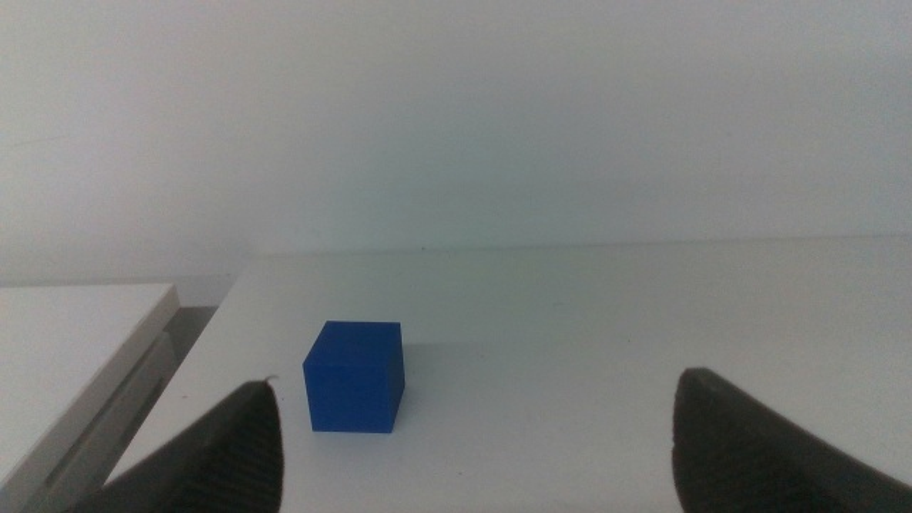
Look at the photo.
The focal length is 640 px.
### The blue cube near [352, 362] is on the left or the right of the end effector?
That's left.

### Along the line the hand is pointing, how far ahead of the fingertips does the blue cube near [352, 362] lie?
I'd say 234 mm.

